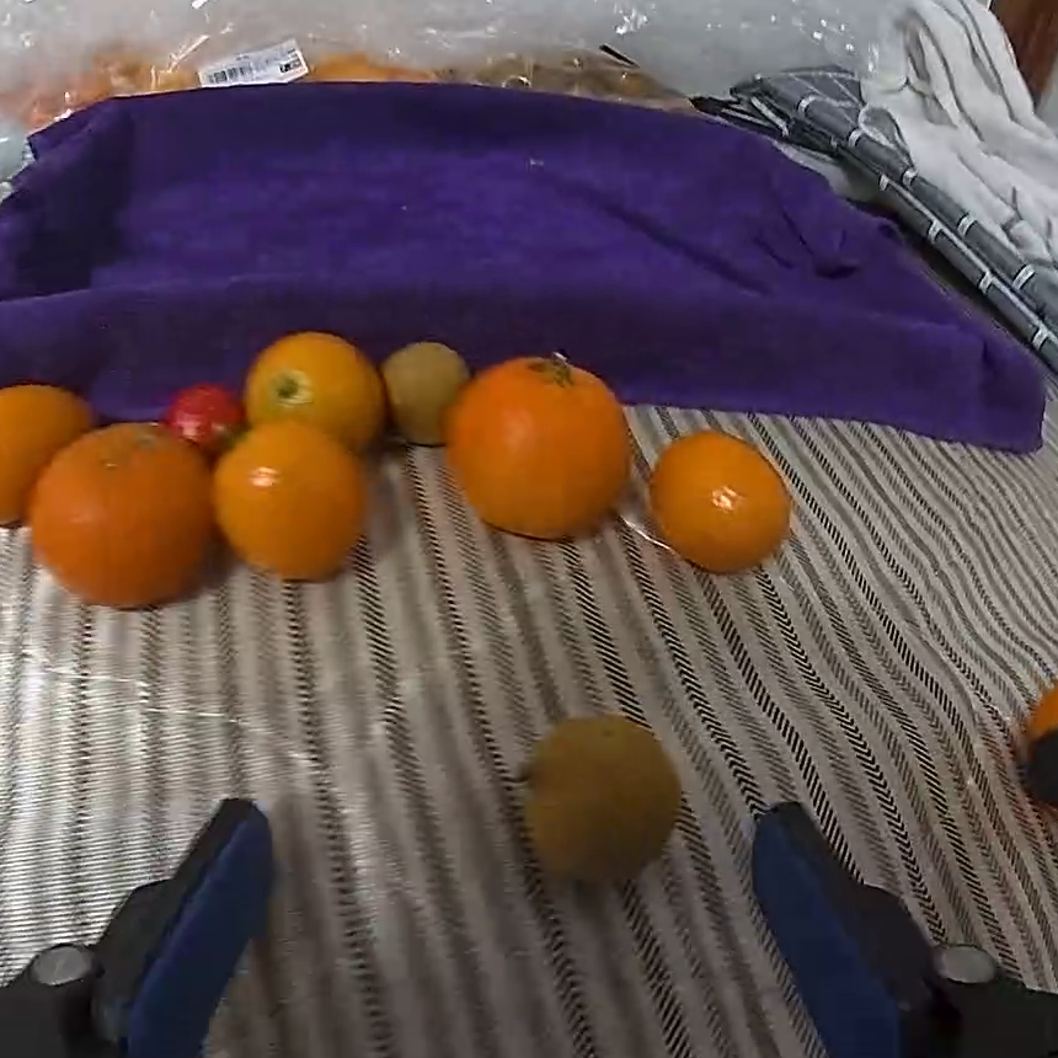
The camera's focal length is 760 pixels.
If something struck the small red fruit seen at <206, 411> on its right as seen in the photo, would the small red fruit seen at <206, 411> move toward the middle or the edge of the frame?
the edge
If this image were mirrored left-to-right, would the brown kiwi then be to the left or right of the small red fruit seen at <206, 411>?
left
If this image loads line by line from the bottom up, which of the small red fruit seen at <206, 411> or the brown kiwi appears on screen first?
the brown kiwi
After turning the picture upside down, would the brown kiwi end up nearer the bottom edge than the small red fruit seen at <206, 411>?
no
